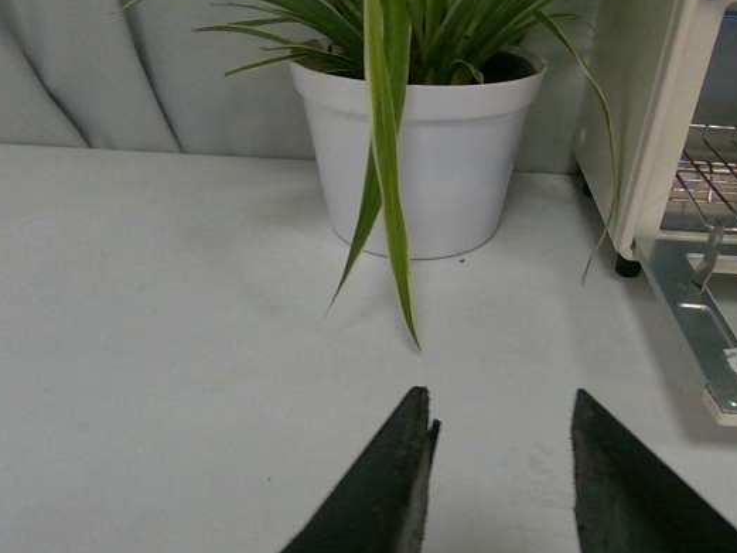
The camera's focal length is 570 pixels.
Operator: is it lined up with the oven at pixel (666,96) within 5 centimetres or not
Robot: nope
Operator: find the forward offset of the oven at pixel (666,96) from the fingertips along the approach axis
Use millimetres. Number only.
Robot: 254
